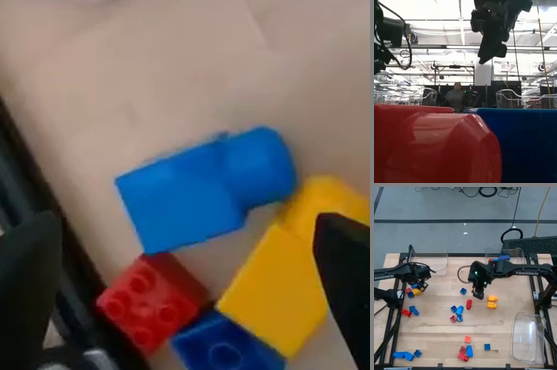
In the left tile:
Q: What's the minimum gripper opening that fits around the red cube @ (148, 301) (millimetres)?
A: It measures about 36 millimetres.
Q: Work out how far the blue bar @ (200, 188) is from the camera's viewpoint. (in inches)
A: It's about 6.5 inches away.
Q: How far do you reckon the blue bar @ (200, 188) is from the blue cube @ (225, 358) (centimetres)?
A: I get 6.7 centimetres.
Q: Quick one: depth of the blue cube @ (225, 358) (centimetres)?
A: Estimated at 18.0 centimetres.
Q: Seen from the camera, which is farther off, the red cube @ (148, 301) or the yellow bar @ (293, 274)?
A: That would be the red cube.
